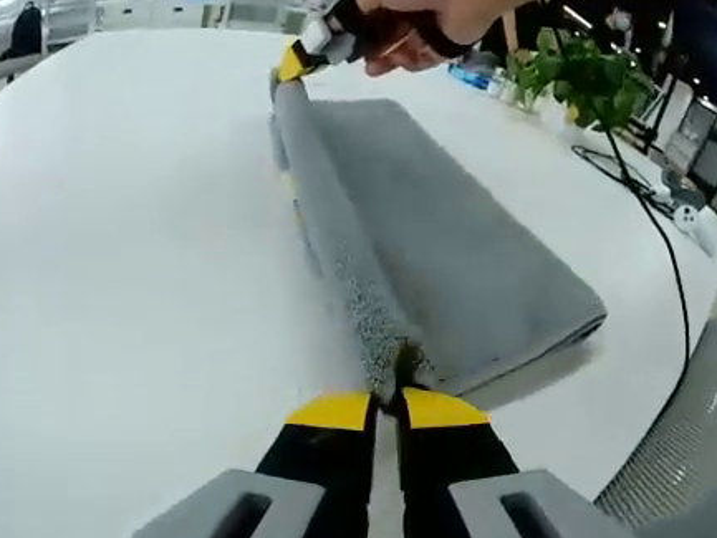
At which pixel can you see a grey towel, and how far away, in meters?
[437, 250], 0.223 meters

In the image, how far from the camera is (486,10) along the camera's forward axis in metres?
0.169

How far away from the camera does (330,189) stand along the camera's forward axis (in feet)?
0.622

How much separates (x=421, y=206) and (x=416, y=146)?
10.0 cm

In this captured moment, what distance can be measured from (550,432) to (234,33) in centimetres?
104.2

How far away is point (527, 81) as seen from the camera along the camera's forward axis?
70.7cm

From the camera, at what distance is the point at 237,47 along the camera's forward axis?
0.621 metres

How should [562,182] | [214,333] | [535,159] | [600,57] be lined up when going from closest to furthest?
1. [214,333]
2. [562,182]
3. [535,159]
4. [600,57]

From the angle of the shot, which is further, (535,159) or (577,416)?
(535,159)

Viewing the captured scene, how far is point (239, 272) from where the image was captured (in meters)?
0.183

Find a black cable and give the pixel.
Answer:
(666, 239)

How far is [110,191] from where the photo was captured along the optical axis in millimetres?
199

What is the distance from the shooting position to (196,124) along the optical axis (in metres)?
0.300

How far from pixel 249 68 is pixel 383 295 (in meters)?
0.525

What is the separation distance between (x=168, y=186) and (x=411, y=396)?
214 millimetres

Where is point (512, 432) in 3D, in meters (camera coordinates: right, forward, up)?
(0.071, 0.145, -0.081)

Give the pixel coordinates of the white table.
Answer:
(80, 259)

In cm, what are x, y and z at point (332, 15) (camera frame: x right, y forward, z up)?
(-2.7, 22.5, 19.7)

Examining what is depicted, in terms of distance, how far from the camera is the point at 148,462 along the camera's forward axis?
0.328 feet

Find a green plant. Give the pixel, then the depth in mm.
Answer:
(578, 101), 636 mm

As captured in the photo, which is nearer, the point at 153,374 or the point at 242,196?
the point at 153,374
